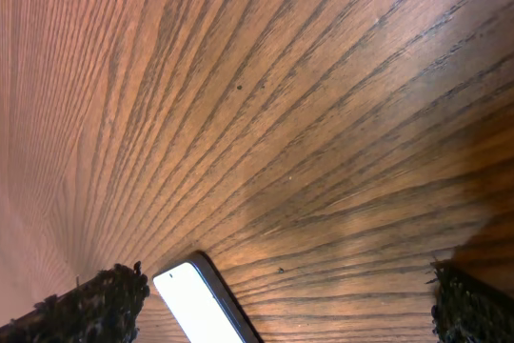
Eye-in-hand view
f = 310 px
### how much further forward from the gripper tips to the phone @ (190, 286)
Approximately 63 mm.

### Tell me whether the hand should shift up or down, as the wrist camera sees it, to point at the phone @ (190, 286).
Down.

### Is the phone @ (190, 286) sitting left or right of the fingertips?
Left.

